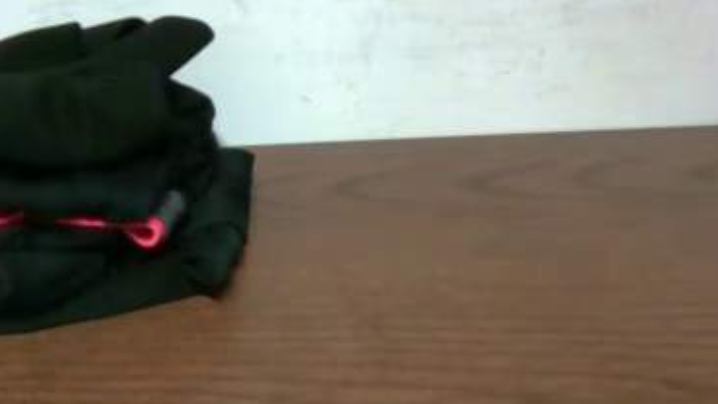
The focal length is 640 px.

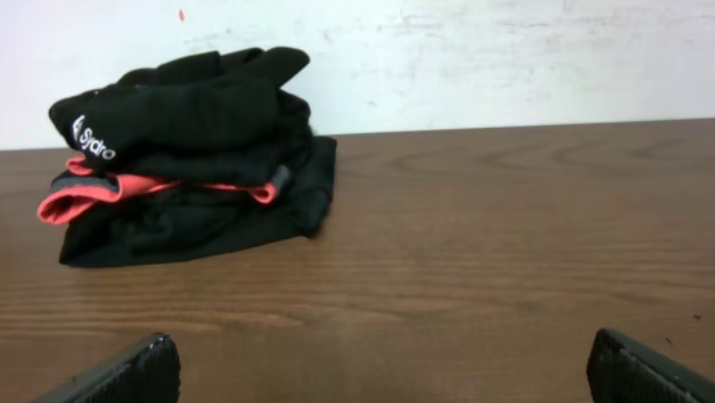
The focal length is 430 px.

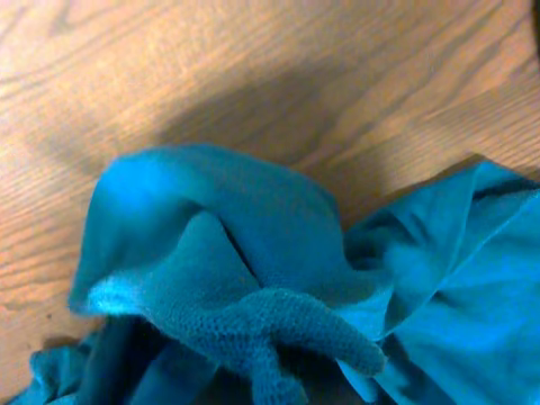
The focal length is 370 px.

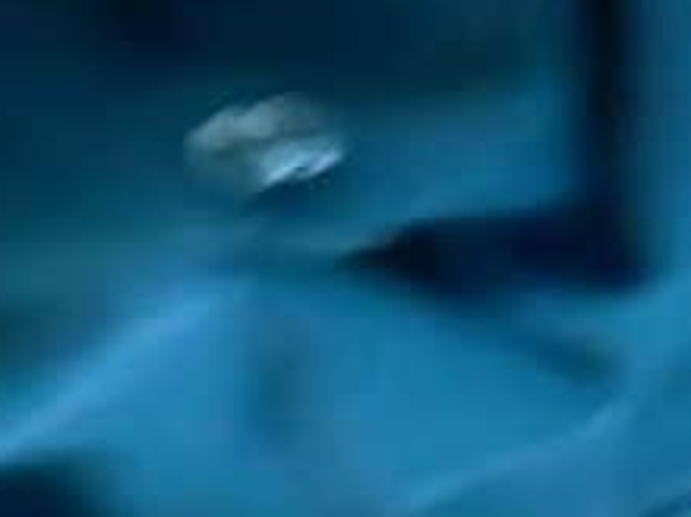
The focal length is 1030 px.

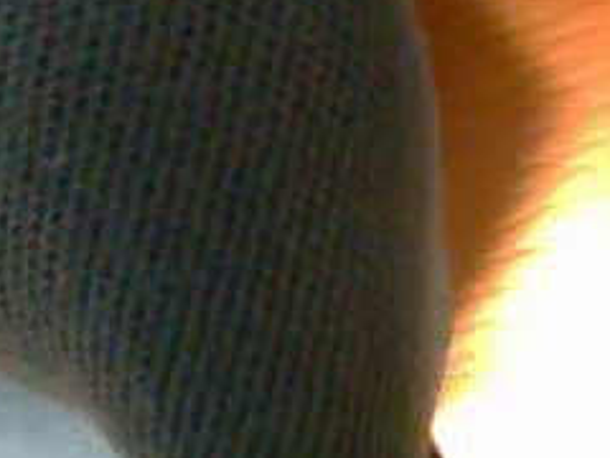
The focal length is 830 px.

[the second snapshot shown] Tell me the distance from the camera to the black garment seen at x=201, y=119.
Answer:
13.8 inches
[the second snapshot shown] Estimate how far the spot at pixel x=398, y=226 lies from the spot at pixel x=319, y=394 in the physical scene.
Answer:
7.4 inches
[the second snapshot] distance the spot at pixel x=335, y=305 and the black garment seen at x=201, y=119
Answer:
7.2 inches
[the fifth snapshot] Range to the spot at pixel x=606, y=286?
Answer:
5.7 inches
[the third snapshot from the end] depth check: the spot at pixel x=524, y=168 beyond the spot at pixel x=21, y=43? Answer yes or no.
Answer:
no
